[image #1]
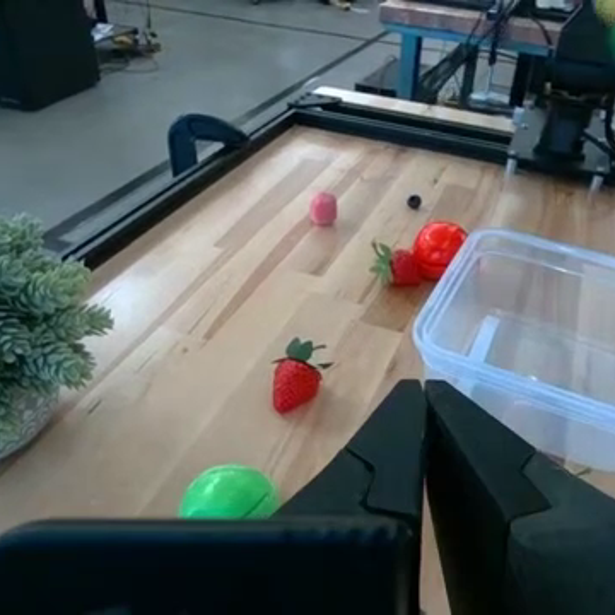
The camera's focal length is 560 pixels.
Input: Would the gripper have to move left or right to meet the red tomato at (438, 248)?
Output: right
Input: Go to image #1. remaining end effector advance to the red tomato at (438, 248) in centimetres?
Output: 37.7
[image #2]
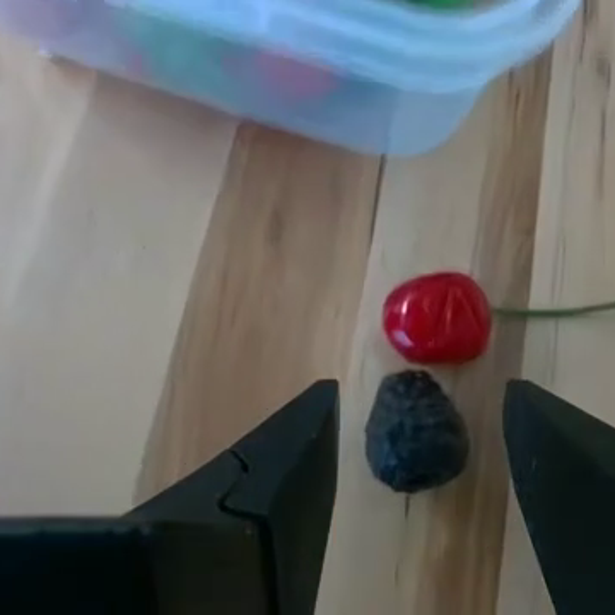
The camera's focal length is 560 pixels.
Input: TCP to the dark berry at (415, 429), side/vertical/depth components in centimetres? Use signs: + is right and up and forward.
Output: (-0.3, -1.0, 0.8)
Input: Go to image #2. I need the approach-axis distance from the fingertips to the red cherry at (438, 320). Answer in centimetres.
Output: 2.2
